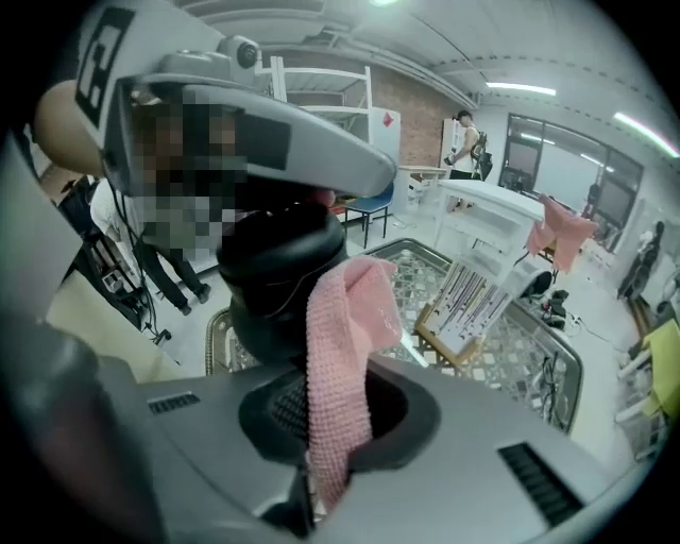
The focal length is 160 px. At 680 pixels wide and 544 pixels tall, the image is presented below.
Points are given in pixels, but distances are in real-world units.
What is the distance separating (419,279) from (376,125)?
6.828ft

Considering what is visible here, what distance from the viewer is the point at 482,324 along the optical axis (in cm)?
17.2

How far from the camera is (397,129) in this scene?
1.602m

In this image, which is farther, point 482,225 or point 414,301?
point 482,225

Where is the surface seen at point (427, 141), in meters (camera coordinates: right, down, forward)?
(1.718, -2.690, 2.534)

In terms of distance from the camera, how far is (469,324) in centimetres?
18.9

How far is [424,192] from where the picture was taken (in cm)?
245.3

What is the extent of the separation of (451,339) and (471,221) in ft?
3.168

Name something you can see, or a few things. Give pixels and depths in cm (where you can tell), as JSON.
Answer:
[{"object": "pink knitted cloth", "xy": [343, 341], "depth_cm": 7.4}, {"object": "black kettle", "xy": [279, 279]}]

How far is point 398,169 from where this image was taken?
222.7cm

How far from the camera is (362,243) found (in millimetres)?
1784

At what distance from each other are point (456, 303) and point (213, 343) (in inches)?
16.85

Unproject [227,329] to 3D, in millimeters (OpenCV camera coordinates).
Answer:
(-240, 120, 277)

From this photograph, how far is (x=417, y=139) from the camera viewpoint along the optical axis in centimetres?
241.5

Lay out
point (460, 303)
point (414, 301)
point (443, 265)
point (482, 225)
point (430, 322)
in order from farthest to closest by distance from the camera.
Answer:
point (482, 225) > point (443, 265) > point (414, 301) > point (430, 322) > point (460, 303)

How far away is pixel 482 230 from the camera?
0.734 m

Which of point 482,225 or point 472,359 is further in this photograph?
point 482,225

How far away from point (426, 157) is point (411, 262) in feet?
12.092
